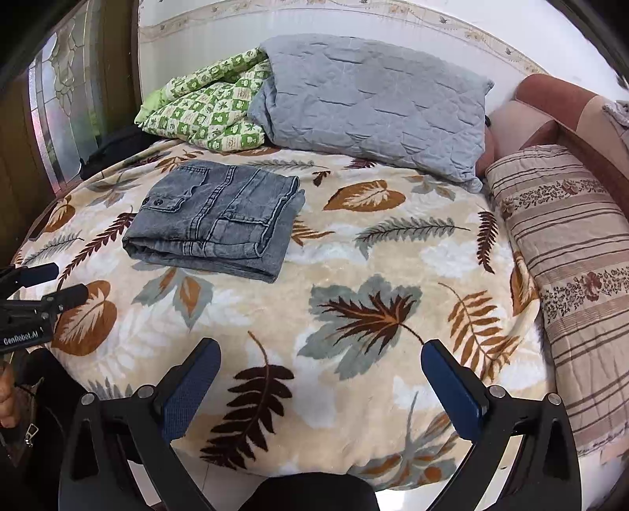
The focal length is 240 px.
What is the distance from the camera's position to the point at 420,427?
188 mm

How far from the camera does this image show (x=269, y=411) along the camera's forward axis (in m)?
0.194

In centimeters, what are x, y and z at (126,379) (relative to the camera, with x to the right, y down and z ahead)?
(-21.2, 12.1, 18.3)

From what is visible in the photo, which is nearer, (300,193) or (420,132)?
(300,193)

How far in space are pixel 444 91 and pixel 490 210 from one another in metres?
0.328

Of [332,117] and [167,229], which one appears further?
[332,117]

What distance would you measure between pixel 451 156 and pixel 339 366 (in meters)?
0.559

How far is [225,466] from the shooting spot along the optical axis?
0.513 ft

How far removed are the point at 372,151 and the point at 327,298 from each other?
0.423 m

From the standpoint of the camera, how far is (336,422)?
19.2 centimetres

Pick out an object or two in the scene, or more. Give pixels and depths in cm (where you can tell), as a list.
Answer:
- grey quilted pillow [373,102]: 47.0 cm
- green checked quilt [205,106]: 49.1 cm
- striped bolster [570,255]
- leaf-print blanket [353,275]: 30.5 cm

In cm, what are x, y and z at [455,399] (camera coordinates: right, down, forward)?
(5.2, 4.9, 7.2)

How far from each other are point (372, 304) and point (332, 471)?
193 mm

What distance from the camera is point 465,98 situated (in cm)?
42.9

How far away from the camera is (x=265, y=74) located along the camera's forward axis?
489 mm

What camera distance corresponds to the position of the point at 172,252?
0.267 meters

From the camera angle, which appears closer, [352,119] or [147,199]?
[147,199]

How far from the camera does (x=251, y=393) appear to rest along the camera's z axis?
20.2 centimetres
